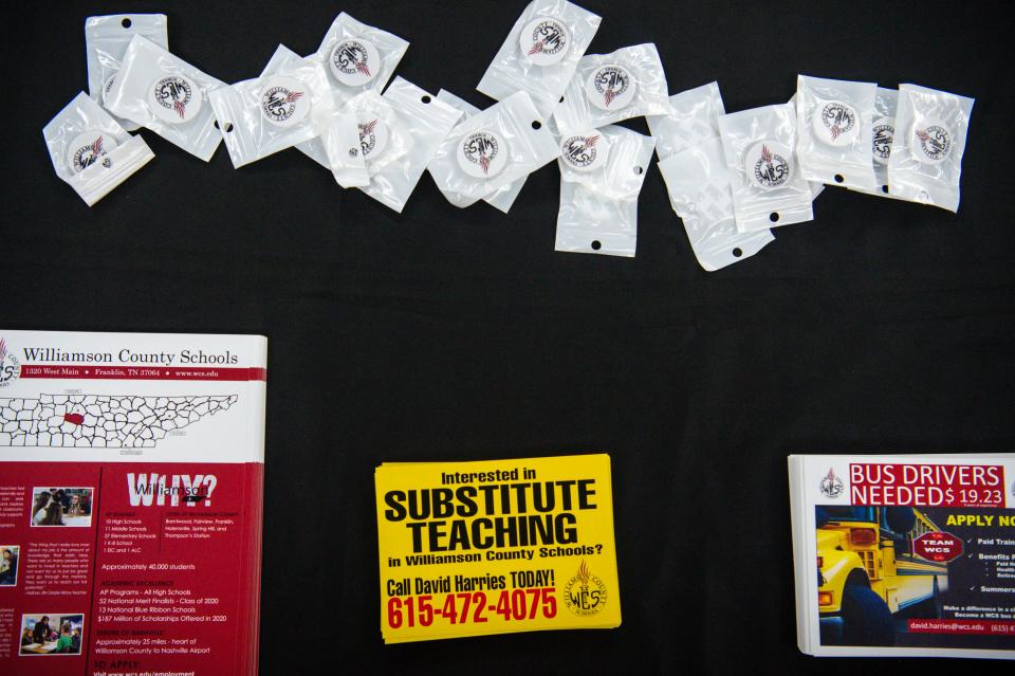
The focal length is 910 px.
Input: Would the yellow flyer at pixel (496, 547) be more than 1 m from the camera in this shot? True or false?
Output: false
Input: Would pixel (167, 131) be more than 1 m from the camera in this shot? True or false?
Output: false
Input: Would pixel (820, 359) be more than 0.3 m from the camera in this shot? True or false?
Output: true
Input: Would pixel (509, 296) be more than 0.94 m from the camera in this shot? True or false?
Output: false
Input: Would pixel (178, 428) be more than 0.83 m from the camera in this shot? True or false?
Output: false
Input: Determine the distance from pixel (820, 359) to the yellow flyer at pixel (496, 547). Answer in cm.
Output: It comes to 23.3 cm.
